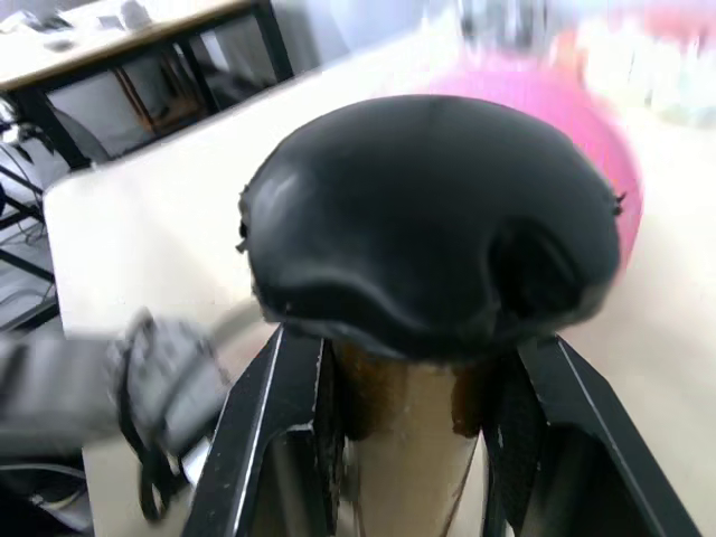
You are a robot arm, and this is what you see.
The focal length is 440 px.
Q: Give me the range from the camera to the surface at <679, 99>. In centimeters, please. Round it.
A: approximately 43 cm
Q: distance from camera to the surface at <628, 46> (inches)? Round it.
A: approximately 18 in
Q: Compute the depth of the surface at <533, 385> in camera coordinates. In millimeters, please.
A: approximately 62 mm
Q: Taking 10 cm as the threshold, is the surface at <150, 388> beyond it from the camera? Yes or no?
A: yes
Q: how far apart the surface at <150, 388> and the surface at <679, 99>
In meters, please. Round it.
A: approximately 0.54 m
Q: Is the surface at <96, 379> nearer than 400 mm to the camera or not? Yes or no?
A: yes
